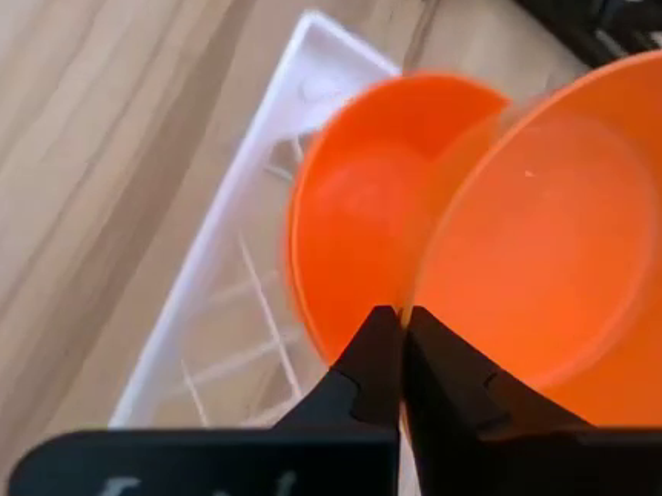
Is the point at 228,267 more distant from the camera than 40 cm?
No.
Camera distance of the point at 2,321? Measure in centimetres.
About 28.2 cm.
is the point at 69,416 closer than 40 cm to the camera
Yes.
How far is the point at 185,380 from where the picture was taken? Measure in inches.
The depth is 7.1 in.
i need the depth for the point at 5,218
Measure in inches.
It's roughly 11.3 in from the lens.
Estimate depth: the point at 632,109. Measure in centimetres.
Roughly 12.7 cm from the viewpoint.
